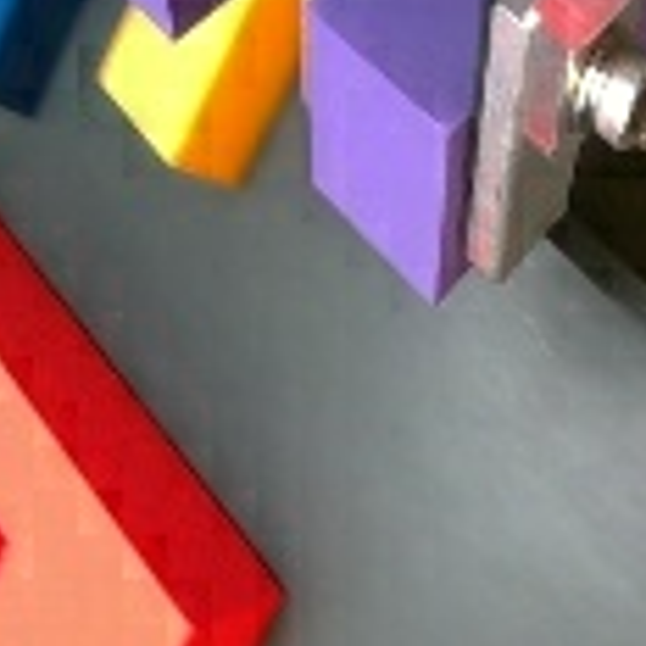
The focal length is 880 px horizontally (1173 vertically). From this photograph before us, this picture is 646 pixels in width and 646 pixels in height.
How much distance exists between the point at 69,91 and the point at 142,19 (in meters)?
0.075

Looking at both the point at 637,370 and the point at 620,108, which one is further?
the point at 637,370

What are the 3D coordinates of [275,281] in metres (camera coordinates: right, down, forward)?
(-0.016, -0.011, 0.295)

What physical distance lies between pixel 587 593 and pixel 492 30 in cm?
16.1

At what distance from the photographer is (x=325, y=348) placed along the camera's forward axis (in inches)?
11.23

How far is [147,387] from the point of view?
318 mm

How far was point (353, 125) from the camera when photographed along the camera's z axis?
0.463 ft

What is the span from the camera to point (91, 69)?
338mm

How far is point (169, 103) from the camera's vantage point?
272 mm

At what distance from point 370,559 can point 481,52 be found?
170mm

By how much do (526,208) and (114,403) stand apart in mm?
204

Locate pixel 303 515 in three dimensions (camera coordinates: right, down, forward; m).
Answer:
(-0.006, 0.047, 0.286)

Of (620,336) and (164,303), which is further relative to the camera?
(164,303)

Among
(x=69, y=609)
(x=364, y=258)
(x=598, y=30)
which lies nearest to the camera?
(x=598, y=30)

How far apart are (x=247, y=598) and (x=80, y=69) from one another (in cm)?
16.9

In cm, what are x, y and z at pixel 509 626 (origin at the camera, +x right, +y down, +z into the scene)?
(5.5, 6.7, 25.3)

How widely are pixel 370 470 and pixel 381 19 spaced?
155 mm

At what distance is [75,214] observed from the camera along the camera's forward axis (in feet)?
1.108

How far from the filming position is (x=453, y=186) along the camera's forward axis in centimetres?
13.2

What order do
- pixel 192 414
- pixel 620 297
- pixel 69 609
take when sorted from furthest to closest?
pixel 192 414
pixel 69 609
pixel 620 297

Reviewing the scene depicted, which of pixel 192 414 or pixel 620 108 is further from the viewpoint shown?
pixel 192 414

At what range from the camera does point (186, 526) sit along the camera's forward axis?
276mm

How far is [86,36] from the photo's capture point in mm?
340
